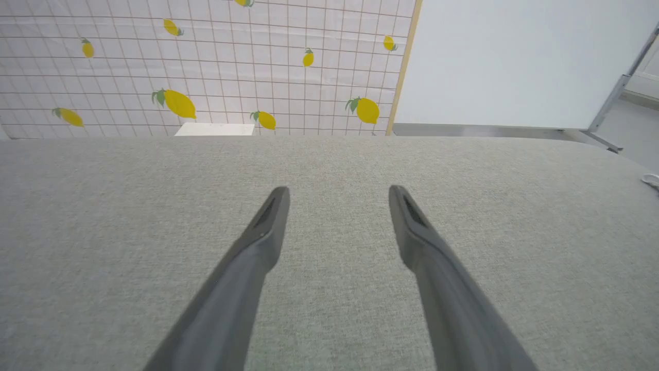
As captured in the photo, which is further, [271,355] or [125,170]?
[125,170]

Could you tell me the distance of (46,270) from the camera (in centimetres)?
16.4

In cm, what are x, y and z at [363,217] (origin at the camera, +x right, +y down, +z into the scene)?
(3.2, 3.6, 22.5)

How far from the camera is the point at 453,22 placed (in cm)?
89.2

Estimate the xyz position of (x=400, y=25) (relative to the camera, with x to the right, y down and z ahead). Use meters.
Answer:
(0.210, -0.437, 0.724)

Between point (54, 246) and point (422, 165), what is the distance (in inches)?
13.79

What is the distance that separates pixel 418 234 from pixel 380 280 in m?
0.092

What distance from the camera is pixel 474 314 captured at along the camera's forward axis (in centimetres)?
6.8

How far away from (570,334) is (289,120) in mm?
816

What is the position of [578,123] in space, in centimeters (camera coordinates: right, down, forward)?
(127.6, -26.9, 123.1)

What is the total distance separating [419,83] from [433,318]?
108.5 cm

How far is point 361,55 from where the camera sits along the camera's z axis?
0.761 m

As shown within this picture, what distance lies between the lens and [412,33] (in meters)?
0.740

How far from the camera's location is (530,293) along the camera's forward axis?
6.98 inches

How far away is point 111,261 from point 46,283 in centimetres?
3.9

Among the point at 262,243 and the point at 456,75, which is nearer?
the point at 262,243

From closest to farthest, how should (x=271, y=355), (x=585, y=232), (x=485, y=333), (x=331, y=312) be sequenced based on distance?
1. (x=485, y=333)
2. (x=271, y=355)
3. (x=331, y=312)
4. (x=585, y=232)

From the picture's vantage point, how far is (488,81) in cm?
104.5

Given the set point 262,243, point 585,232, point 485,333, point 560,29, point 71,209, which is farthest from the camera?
point 560,29

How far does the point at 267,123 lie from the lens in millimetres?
860

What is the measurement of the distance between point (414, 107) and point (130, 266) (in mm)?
1099

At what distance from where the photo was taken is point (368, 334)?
0.488 ft
